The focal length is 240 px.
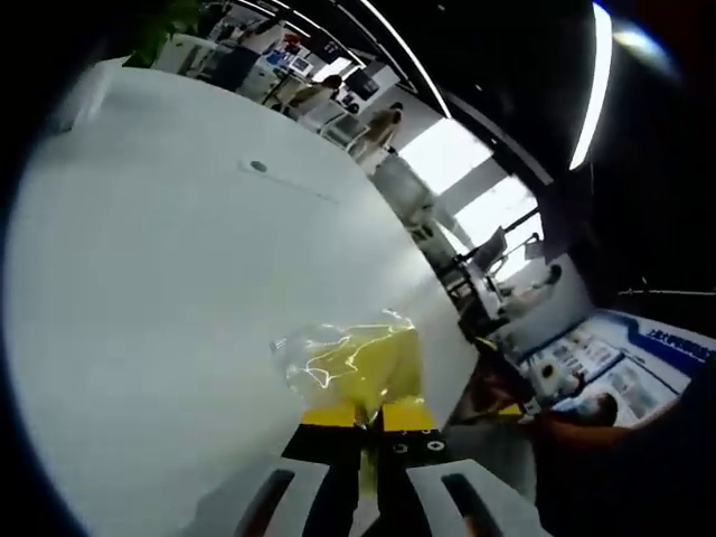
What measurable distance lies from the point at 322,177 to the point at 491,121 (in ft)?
12.872

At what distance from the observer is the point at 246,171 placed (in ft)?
1.137

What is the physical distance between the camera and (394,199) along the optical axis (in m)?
1.450

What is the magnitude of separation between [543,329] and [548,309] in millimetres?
350

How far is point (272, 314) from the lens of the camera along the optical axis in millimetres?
250

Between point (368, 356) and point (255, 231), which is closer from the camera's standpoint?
point (368, 356)

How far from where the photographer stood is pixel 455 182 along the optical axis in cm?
401.6

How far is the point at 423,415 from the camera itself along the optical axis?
3.70 inches

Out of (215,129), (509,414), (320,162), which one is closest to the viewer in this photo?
(509,414)

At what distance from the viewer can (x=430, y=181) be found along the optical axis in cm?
425.8

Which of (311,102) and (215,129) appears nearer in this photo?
(215,129)

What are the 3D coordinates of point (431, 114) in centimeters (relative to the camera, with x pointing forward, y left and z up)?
(399.3, -133.1, 377.7)

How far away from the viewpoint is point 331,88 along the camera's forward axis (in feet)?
5.544

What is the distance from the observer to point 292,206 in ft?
1.319

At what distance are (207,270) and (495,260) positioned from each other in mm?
1176

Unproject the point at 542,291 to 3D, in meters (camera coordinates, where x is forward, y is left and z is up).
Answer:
(1.929, -1.733, -0.028)

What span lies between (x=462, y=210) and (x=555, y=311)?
2.480 m

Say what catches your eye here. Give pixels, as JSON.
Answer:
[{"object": "bag", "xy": [349, 364]}]
